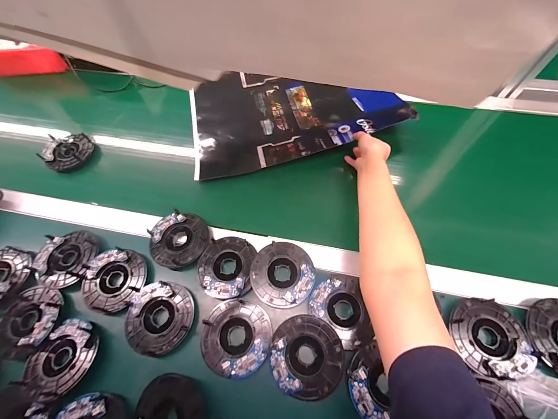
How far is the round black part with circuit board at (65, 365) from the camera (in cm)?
35.8
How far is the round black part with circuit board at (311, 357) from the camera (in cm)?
34.8
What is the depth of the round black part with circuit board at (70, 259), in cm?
43.0
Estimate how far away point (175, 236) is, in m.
0.428
